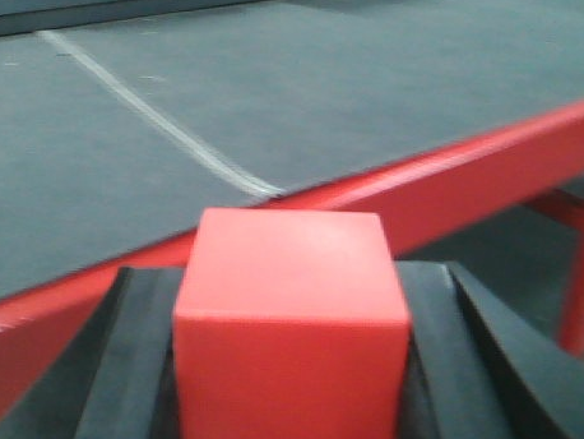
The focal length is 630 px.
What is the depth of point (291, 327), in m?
0.087
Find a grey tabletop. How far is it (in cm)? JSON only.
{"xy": [26, 157], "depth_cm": 76.9}
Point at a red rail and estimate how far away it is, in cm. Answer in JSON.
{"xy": [486, 167], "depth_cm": 77.7}
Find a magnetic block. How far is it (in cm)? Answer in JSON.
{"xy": [291, 317], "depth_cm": 8.7}
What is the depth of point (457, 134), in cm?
81.6
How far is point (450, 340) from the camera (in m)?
0.098
